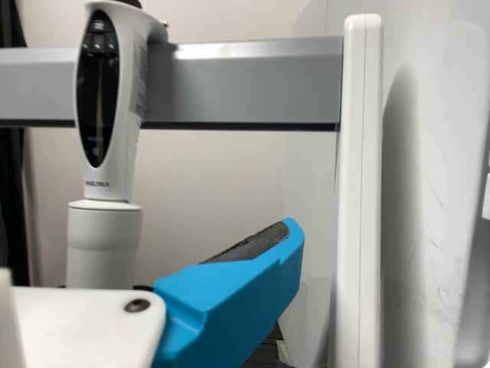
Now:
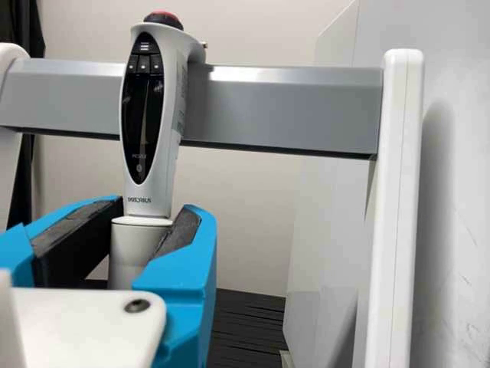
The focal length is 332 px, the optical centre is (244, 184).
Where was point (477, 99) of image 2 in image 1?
[437, 59]
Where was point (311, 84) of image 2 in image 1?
[272, 56]
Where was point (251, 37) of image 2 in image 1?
[237, 30]
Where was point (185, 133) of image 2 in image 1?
[148, 115]
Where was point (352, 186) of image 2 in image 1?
[331, 165]
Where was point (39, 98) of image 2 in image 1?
out of view
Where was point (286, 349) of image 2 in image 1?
[282, 338]
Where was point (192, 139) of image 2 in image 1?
[157, 120]
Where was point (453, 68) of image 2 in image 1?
[415, 32]
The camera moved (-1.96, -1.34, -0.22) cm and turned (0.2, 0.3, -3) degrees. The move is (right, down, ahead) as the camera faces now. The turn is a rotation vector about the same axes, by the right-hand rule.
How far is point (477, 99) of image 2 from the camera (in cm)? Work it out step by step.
Match in image 1: (437, 59)
Lens distortion: small
Corrected for the turn = (437, 59) rotated by (-0.2, -0.3, 3) degrees = (441, 71)
Disparity in x = 441 - 477 = -36 px
Pixels from centre = 441 - 244 = 197 px
Depth = (focal length * move right - pixels from centre * move ahead) / disparity = (332 * (-1.96) - 197 * (-0.22)) / (-36) = (-650.72 - (-43.34)) / (-36) = -607.38 / (-36) = 16.9 cm
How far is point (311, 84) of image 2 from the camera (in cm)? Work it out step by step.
Match in image 1: (272, 56)
Lens distortion: small
Corrected for the turn = (272, 56) rotated by (-0.2, -0.3, 3) degrees = (277, 59)
Disparity in x = 277 - 311 = -34 px
Pixels from centre = 277 - 244 = 33 px
Depth = (focal length * move right - pixels from centre * move ahead) / disparity = (332 * (-1.96) - 33 * (-0.22)) / (-34) = (-650.72 - (-7.26)) / (-34) = -643.46 / (-34) = 18.9 cm
